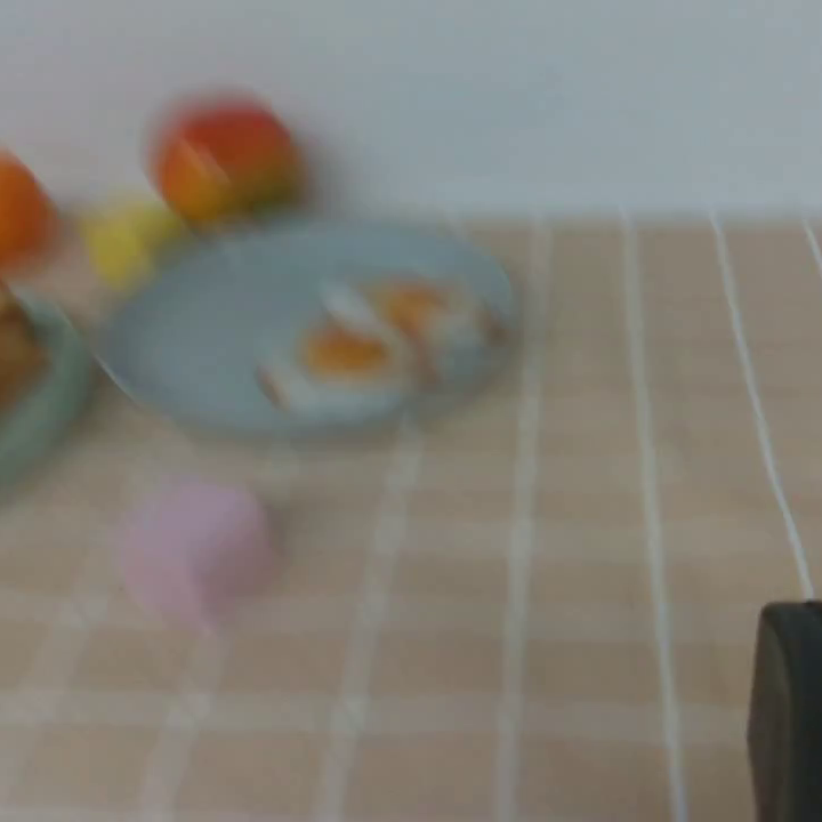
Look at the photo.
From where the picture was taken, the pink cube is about 35.3 cm away.
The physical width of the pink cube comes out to 5.5 cm.
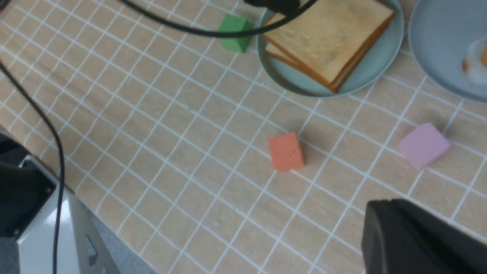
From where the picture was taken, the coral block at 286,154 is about 40.3 cm away.
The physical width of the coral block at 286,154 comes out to 3.6 cm.
